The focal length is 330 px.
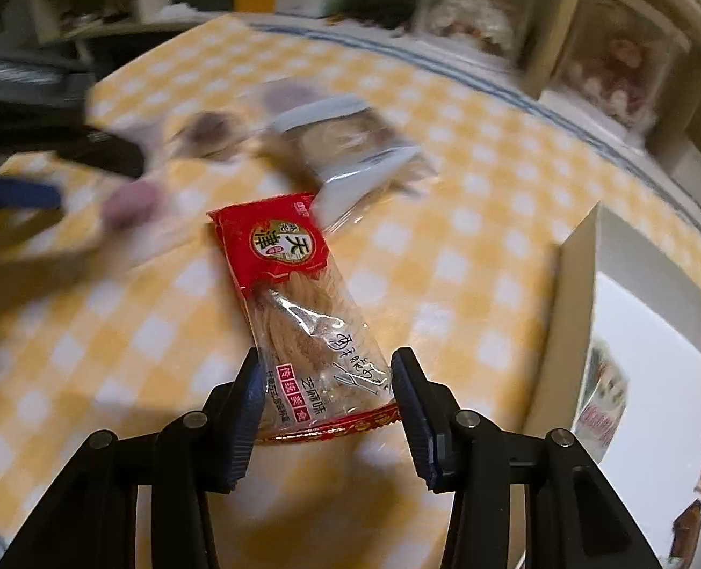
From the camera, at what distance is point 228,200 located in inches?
7.18

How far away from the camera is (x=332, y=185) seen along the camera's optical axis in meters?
0.165

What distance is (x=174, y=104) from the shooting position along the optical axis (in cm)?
21.8

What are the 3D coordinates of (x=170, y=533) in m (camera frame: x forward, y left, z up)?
(0.037, 0.029, -0.042)

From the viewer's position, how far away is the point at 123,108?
208mm

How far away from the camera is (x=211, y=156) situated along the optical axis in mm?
197

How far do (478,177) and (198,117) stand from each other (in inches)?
7.86

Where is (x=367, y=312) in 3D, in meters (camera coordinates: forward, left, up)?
(0.162, -0.008, -0.014)

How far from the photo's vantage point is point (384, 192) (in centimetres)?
19.8

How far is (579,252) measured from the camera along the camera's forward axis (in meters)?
0.163

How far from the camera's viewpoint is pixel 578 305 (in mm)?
141

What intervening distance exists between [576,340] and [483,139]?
17.9cm

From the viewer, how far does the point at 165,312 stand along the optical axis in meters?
0.147

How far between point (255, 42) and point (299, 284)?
313 mm

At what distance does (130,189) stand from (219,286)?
102mm

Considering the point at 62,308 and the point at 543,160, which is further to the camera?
the point at 543,160

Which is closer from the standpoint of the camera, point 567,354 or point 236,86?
point 567,354

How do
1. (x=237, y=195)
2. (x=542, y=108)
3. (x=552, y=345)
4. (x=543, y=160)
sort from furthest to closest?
(x=542, y=108) → (x=543, y=160) → (x=237, y=195) → (x=552, y=345)

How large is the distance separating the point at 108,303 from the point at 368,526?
16.9 cm

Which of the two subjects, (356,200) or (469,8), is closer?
(356,200)

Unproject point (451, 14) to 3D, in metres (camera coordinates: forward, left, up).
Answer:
(0.303, -0.137, 0.340)

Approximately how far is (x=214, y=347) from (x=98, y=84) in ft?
0.950

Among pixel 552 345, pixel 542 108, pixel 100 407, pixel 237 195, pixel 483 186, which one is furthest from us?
pixel 542 108
